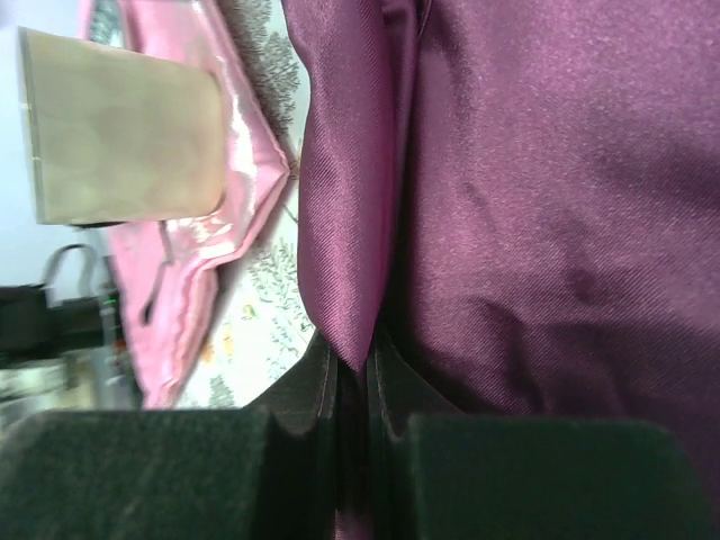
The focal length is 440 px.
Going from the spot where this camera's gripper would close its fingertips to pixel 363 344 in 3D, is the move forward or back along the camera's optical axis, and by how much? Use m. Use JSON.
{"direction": "back", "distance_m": 0.038}

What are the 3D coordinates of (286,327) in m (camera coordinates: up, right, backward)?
(-0.024, -0.034, -0.205)

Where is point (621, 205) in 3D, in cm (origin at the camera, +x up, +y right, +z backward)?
(1.4, 5.3, -9.0)

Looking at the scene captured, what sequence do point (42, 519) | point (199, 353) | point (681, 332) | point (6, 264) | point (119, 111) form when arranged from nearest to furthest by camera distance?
point (42, 519)
point (681, 332)
point (119, 111)
point (199, 353)
point (6, 264)

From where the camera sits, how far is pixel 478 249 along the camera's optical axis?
118 millimetres

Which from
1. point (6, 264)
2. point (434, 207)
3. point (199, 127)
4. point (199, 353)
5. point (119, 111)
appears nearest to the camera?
point (434, 207)

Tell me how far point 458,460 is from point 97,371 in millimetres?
823

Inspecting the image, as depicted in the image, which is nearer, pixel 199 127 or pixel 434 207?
pixel 434 207

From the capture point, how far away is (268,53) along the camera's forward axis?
197 millimetres

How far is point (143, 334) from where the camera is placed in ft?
1.347

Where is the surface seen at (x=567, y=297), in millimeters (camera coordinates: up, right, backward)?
(-5, 47, -100)

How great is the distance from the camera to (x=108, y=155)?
0.195 metres

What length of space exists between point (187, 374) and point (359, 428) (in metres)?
0.266

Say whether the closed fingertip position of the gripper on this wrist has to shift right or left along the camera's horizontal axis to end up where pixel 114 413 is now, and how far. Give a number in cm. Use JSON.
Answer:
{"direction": "left", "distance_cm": 1.8}

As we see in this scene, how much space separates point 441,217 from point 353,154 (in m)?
0.032

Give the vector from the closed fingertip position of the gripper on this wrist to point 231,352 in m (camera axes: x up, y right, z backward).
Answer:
(-0.027, -0.075, -0.112)

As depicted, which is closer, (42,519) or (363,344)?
(42,519)

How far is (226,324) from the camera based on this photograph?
26.3 cm

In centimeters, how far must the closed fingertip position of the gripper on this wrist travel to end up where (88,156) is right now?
14.2

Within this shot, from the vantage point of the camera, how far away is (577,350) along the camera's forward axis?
0.099 meters

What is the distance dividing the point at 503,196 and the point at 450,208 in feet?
0.056

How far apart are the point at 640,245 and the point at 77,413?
0.096 metres

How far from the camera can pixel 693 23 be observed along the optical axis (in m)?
0.078

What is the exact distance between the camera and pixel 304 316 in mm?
192

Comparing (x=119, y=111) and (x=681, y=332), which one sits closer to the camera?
(x=681, y=332)

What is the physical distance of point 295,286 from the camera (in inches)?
7.67

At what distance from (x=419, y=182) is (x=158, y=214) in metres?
0.158
